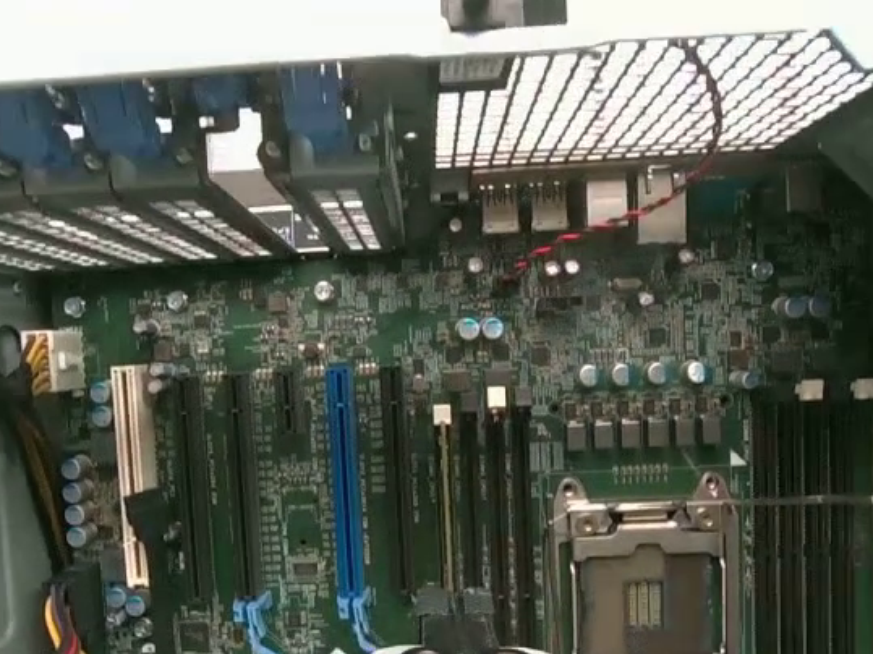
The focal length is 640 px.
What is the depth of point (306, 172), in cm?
14.3
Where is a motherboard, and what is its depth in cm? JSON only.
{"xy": [370, 436], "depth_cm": 25.5}
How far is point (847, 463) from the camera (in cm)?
24.9
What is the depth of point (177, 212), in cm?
16.9
